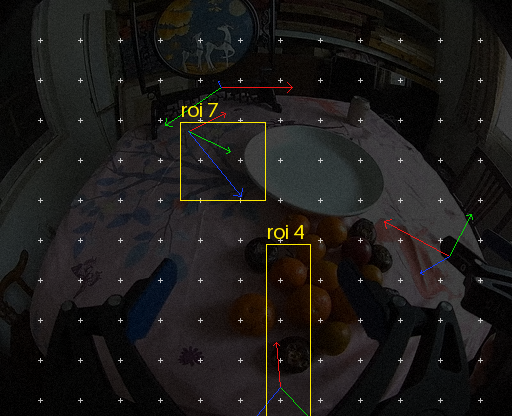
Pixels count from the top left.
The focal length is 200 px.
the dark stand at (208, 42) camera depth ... 385 mm.
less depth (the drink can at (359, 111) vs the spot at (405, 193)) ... The spot at (405, 193).
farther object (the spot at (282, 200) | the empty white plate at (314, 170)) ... The empty white plate at (314, 170).
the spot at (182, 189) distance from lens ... 311 mm.
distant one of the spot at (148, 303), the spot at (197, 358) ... The spot at (197, 358).
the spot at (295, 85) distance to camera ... 1060 mm.
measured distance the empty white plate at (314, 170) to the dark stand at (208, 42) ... 440 mm.
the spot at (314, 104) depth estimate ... 629 mm.
